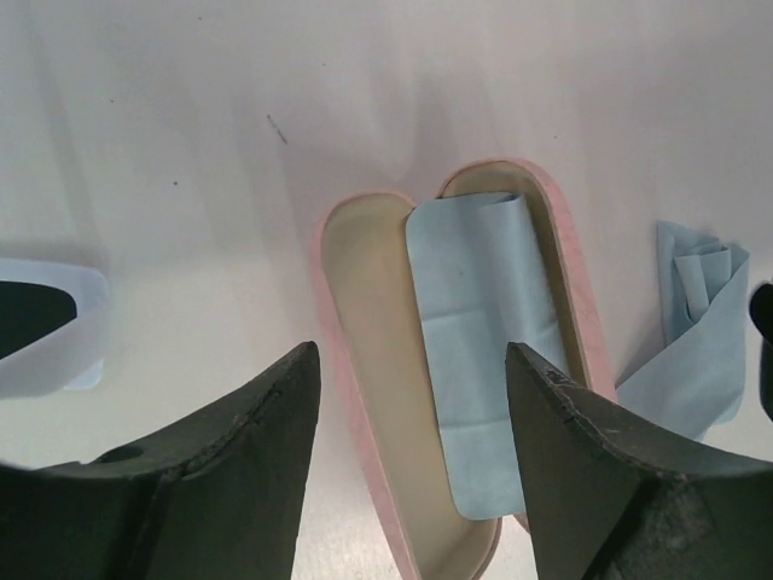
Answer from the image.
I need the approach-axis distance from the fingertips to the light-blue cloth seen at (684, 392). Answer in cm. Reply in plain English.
The light-blue cloth seen at (684, 392) lies ahead of the gripper tips, along the gripper axis, by 3.4 cm.
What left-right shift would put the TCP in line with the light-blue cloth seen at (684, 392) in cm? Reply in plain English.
Lining my fingers up with the light-blue cloth seen at (684, 392) takes a sideways move of 12.4 cm to the right.
